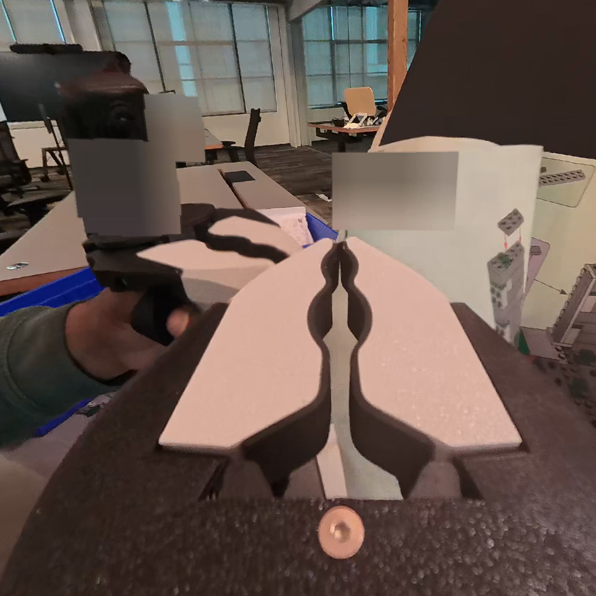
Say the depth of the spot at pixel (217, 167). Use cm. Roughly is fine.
186 centimetres.
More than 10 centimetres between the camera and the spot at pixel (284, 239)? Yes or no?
Yes.
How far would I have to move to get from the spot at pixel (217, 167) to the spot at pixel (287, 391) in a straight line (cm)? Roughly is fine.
195 centimetres.
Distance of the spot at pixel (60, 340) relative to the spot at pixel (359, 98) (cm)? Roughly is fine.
349 centimetres.
